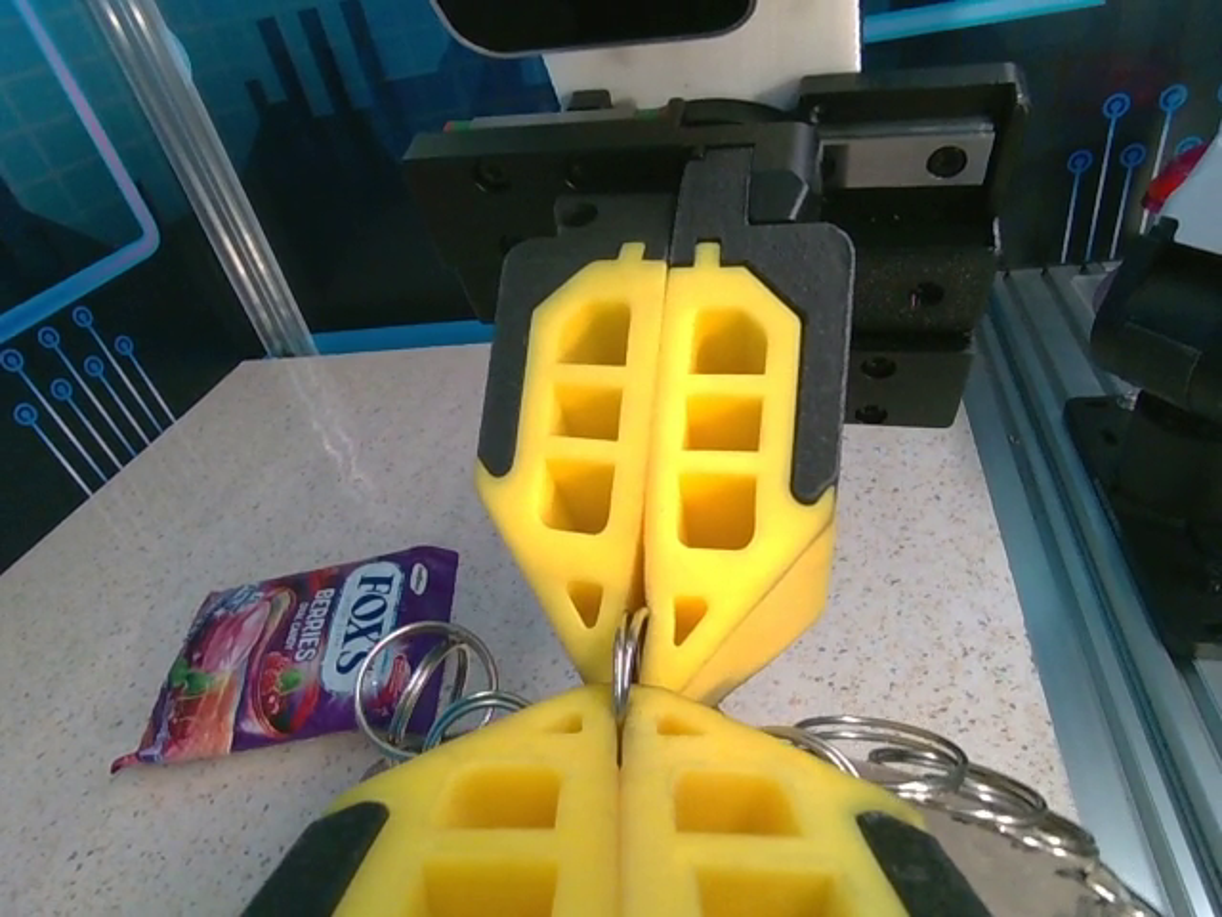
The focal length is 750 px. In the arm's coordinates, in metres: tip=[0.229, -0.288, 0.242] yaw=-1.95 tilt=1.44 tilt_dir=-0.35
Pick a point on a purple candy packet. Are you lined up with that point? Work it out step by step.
Purple candy packet: at (285, 652)
Where the gripper would land if lowered vertically: (621, 730)
Offset right in the picture ~ -0.222 m
Offset up in the picture ~ 0.206 m
Picture right, in the arm's axes = (cos(yaw), sin(yaw)) = (cos(-1.95), sin(-1.95)) = (-0.370, -0.929)
Picture up, in the arm's axes = (-sin(yaw), cos(yaw)) = (0.929, -0.370)
Move = offset right * picture right + offset up * picture up = -0.222 * (-0.370, -0.929) + 0.206 * (0.929, -0.370) = (0.274, 0.130) m
Goal = tip + move = (0.229, -0.288) + (0.274, 0.130) = (0.503, -0.158) m
Distance to move = sqrt(0.274**2 + 0.130**2) = 0.303 m
Lined up (within 0.02 m)? 0.303 >= 0.02, so no
